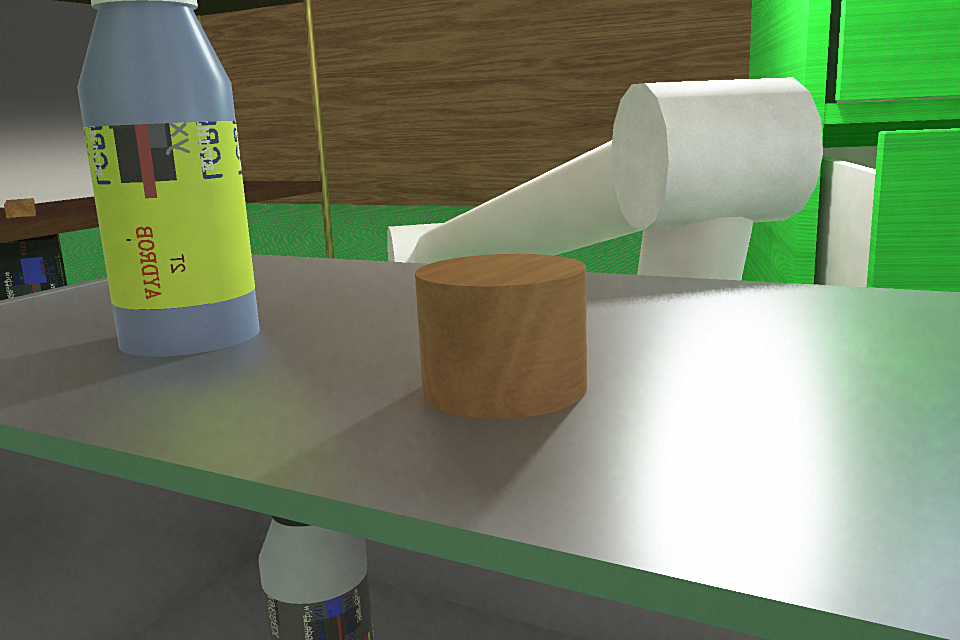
the bottle at pixel (314,583) farther than the cylinder at pixel (502,334) by	139 millimeters
the point at (88,103) depth (from camera)	234 millimeters
the point at (596,154) depth from viewpoint	447 millimeters
viewer distance to the point at (241,332)	259 millimeters
which farther the point at (167,250) or the point at (315,524)	the point at (167,250)
